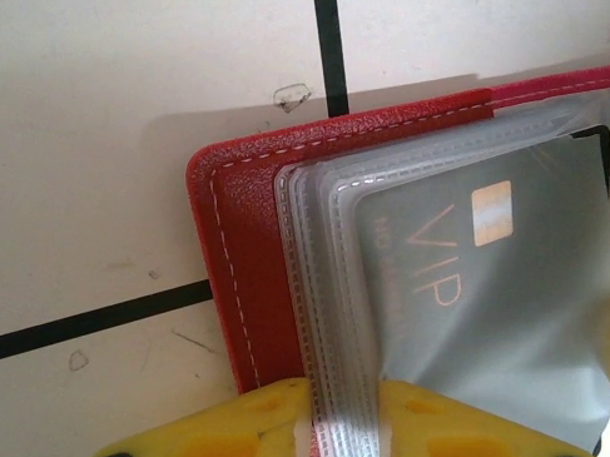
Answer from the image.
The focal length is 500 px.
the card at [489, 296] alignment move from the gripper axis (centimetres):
3 to the right and 2 up
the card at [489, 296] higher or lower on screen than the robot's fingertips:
higher
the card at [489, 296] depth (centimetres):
10
